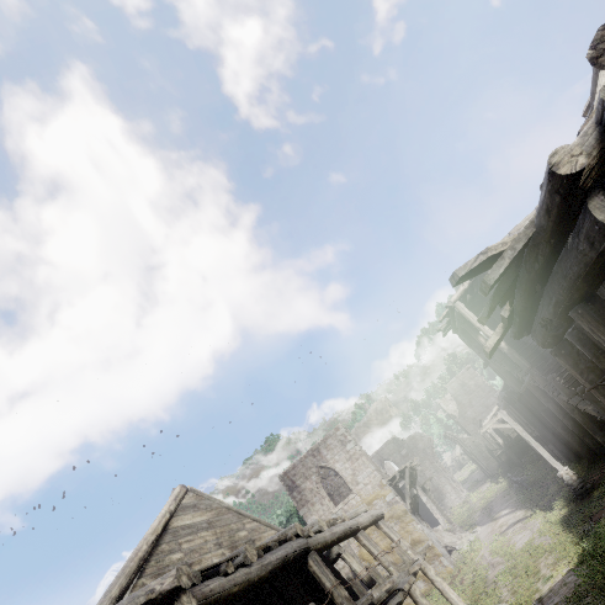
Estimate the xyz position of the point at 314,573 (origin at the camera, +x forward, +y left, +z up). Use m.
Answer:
(10.28, -0.35, -7.52)

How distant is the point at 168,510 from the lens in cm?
1173

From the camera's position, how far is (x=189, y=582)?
7414 millimetres

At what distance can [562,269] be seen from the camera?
4.92m

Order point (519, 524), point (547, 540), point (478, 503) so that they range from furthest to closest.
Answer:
point (478, 503) > point (519, 524) > point (547, 540)

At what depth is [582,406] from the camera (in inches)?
623

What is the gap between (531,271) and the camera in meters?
5.32

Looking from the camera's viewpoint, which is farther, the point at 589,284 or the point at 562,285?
the point at 562,285

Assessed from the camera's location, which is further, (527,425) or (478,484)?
(478,484)

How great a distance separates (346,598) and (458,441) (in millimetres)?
41358

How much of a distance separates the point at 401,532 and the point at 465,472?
1945 inches

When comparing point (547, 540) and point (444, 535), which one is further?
point (444, 535)

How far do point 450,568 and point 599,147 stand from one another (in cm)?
2570

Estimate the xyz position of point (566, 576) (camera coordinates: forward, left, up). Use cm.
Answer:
(1003, -721, -749)

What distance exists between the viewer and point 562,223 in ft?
14.1

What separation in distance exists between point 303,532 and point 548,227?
10.5 meters

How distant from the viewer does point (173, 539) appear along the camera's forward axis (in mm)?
11129

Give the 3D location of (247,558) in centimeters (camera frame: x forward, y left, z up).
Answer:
(888, 131, -611)

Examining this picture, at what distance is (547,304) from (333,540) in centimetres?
1037

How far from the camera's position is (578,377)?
23.4 ft

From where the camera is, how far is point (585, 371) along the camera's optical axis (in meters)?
7.00

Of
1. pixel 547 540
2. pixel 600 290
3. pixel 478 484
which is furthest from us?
pixel 478 484

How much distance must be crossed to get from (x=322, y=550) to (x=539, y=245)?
11.0 meters
